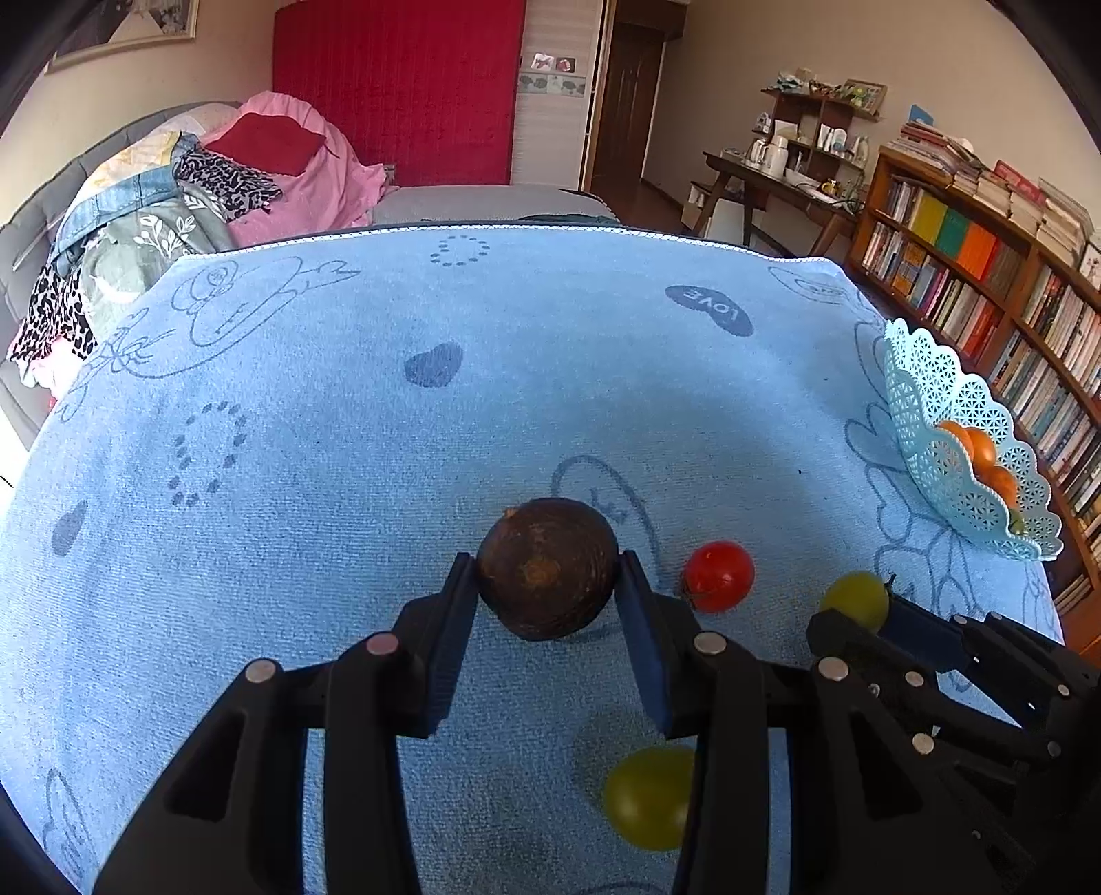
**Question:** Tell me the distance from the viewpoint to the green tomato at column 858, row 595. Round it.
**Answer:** 0.11 m

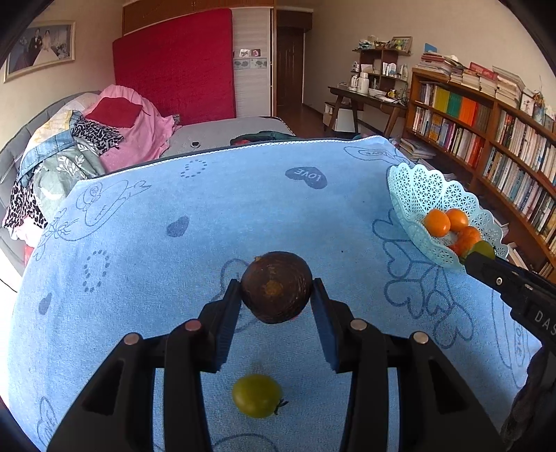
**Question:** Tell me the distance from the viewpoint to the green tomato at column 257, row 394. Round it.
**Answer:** 0.11 m

